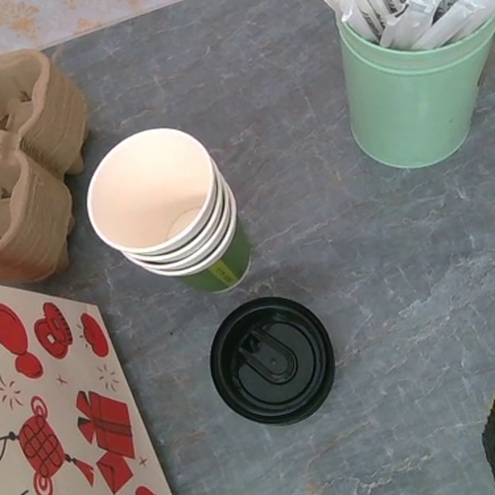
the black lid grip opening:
3.6 in
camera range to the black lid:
15.3 in
